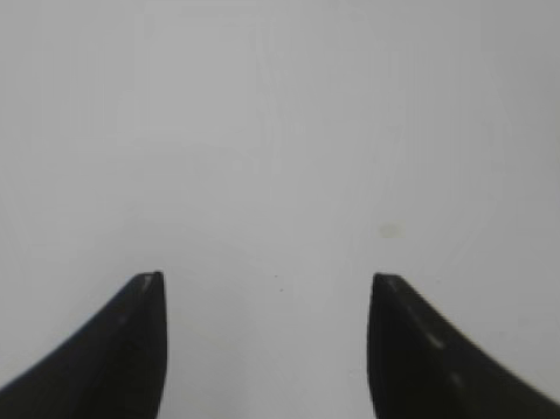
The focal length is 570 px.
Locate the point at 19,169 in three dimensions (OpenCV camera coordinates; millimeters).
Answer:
(-200, -30, 435)

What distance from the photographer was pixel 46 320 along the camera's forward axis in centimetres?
36.2

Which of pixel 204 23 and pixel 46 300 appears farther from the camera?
pixel 204 23

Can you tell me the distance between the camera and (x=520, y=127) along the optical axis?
0.488m

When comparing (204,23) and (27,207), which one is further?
(204,23)

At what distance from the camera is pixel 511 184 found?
449 millimetres

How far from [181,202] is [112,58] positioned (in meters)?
0.186

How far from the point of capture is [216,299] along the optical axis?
37.8 centimetres

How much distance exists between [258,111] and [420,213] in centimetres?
16.0

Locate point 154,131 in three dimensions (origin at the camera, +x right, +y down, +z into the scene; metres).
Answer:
(-0.103, -0.065, 0.468)

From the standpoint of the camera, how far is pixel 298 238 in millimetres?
410

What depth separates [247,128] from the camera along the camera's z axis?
47.4 cm

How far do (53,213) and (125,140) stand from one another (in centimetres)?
8.4

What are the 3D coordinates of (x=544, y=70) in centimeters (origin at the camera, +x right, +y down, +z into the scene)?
(24.3, -12.9, 53.6)

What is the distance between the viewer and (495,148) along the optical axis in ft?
1.548

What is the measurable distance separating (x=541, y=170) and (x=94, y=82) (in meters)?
0.381

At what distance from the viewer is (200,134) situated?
468 mm

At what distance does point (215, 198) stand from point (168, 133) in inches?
3.16

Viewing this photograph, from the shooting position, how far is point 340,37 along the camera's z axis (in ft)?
1.827

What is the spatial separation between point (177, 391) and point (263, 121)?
0.759ft
